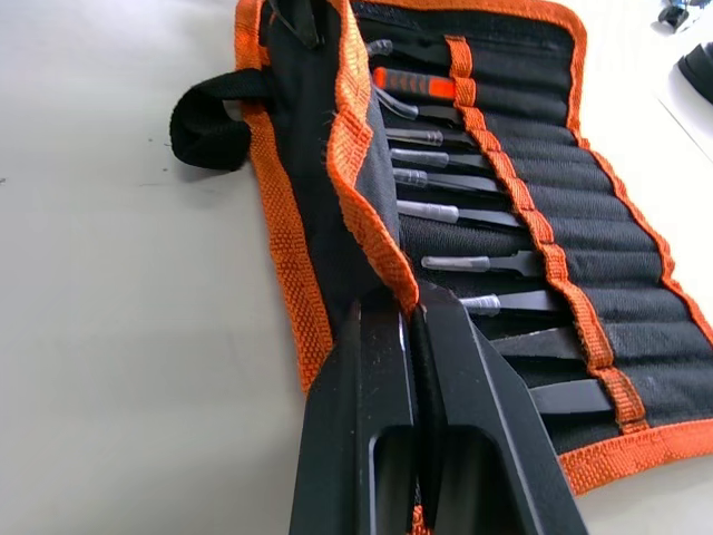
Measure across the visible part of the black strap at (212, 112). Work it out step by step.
Real span ≈ 2.2 cm
Edge pixels: (179, 99), (247, 127)
Apparent span = √((247 − 179)² + (127 − 99)²) = 74 px
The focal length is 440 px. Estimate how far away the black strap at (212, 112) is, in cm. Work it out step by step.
Depth = focal length × real span ÷ apparent span = 440 × 2.2 ÷ 74 = 13.1 cm
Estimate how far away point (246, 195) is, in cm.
13.9
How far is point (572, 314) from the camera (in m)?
0.141
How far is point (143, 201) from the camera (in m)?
0.125
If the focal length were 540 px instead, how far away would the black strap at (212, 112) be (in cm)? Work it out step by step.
Depth = focal length × real span ÷ apparent span = 540 × 2.2 ÷ 74 = 16.1 cm
